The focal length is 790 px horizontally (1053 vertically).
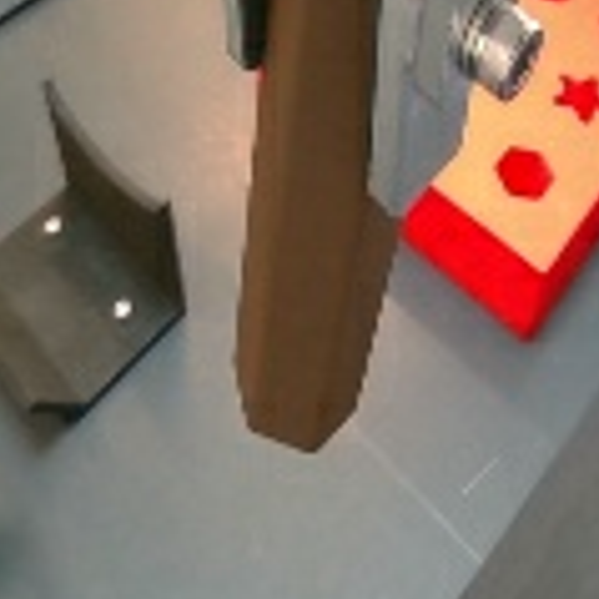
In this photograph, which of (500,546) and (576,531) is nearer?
(576,531)

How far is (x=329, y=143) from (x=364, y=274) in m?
0.029

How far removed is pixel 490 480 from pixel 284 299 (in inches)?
11.62

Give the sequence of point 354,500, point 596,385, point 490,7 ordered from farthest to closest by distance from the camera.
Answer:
point 596,385 → point 354,500 → point 490,7

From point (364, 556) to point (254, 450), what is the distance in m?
0.076

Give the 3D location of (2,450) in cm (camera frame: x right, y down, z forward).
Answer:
(-16.8, 6.4, 44.8)

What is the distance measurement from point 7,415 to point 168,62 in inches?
9.88

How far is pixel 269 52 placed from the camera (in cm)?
14.3

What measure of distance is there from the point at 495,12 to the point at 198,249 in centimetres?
41.8

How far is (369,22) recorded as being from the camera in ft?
0.407

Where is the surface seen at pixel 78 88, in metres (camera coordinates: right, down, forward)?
(-0.170, -0.122, 0.597)

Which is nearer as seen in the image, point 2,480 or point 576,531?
point 576,531

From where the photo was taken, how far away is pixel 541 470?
0.435 meters

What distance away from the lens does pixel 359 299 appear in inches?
6.59

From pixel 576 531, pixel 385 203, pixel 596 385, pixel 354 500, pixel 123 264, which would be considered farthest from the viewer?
pixel 123 264

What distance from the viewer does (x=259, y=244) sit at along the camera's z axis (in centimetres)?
16.6

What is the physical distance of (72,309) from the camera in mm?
487

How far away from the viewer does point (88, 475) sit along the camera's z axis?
0.439 metres

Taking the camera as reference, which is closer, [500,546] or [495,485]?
[500,546]

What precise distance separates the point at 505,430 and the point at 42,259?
29.8 centimetres

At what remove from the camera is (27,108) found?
0.588 meters

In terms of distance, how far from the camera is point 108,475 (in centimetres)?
43.9

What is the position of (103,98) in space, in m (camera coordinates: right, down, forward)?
(-0.149, -0.115, 0.591)
